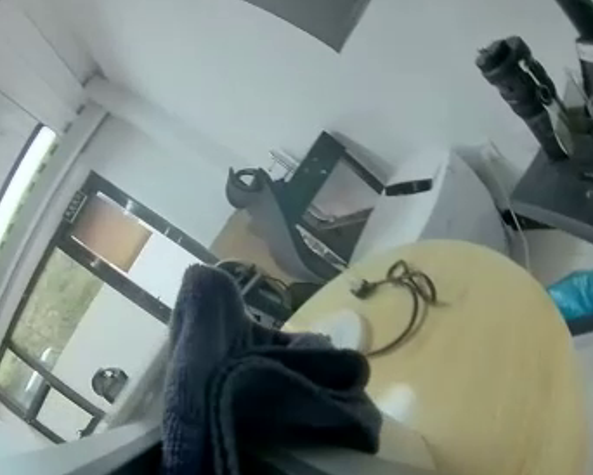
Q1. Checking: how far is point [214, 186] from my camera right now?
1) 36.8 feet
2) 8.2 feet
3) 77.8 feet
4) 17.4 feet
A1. 2

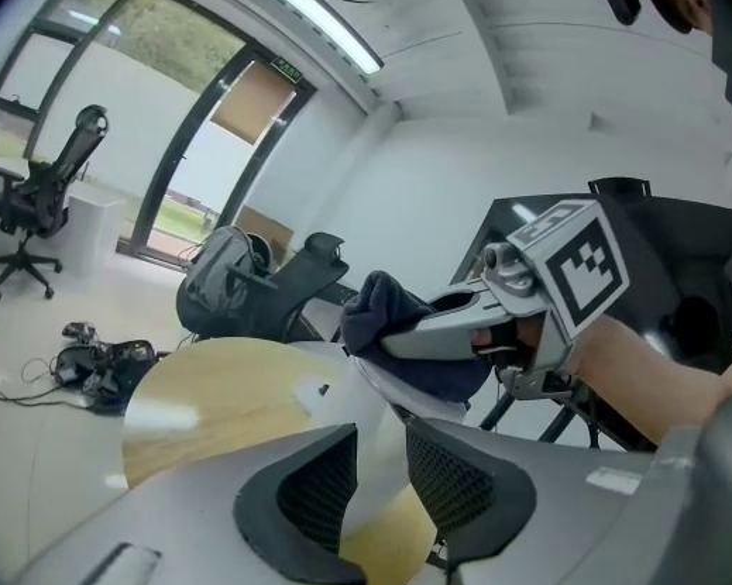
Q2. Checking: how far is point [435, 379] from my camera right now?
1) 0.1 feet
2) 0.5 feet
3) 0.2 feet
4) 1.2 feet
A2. 2

